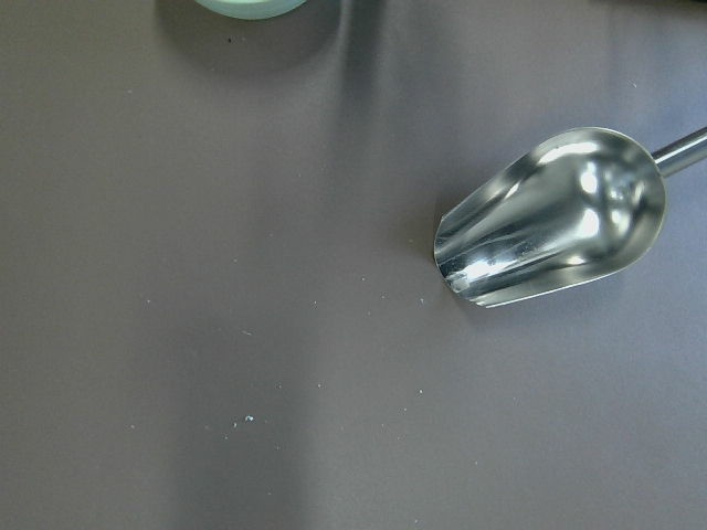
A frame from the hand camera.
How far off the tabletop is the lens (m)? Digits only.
0.359

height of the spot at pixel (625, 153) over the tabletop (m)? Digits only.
0.040

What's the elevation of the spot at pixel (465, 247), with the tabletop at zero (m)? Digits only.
0.016

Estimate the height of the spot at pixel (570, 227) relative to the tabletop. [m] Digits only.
0.027

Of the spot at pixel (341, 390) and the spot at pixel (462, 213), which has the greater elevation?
spot at pixel (462, 213)

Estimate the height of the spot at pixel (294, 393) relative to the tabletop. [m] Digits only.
0.000

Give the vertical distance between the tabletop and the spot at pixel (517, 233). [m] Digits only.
0.024

